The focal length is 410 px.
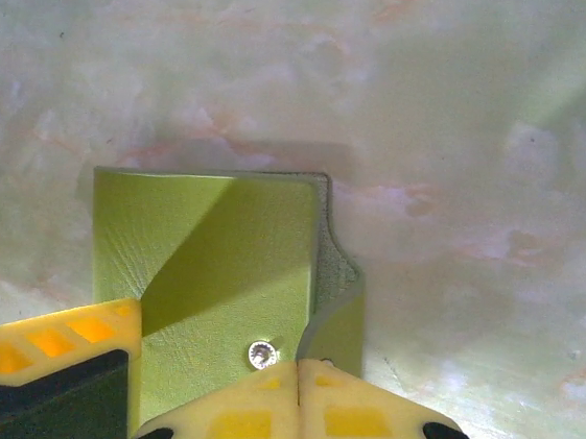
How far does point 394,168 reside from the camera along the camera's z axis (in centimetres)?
11.9

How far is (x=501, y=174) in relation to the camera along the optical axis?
0.366ft

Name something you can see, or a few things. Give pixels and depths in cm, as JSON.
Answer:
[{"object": "card holder", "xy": [214, 253], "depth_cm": 11.6}]

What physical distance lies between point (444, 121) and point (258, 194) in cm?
5.6

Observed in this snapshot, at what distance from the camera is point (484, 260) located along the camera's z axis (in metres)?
0.114

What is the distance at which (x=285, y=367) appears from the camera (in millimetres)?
85

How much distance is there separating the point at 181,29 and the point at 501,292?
12.9 centimetres

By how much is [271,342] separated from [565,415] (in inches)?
3.29

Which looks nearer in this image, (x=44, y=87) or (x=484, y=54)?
(x=484, y=54)

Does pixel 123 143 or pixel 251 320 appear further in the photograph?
pixel 123 143

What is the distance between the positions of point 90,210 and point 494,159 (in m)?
0.136

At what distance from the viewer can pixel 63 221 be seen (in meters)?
0.152

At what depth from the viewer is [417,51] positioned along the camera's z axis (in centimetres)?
11.5

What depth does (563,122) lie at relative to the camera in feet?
0.350

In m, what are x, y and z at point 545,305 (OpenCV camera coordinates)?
(0.069, 0.023, 0.110)

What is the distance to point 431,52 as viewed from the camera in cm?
11.4

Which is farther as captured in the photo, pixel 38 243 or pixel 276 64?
pixel 38 243

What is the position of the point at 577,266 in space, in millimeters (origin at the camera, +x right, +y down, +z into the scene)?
(76, 13, 108)
